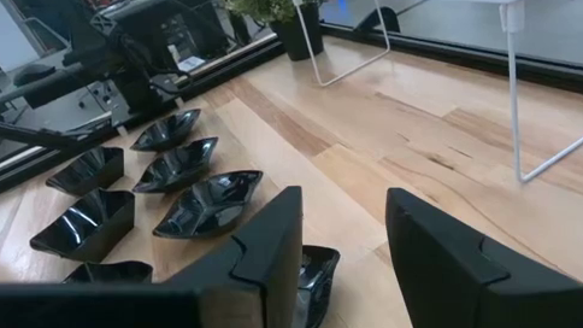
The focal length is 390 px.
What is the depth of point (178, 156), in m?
0.47
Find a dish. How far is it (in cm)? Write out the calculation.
Position in the image: (204, 214)
Endpoints: (153, 231), (254, 189)
Size in pixels = sqrt((254 - 153)^2 + (231 - 189)^2) = 109 px
Physical size ≈ 9.8 cm
Depth = focal length * physical size / size in pixels = 390 * 9.8 / 109 = 35.1 cm
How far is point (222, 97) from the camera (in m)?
0.66
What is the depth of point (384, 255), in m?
0.28
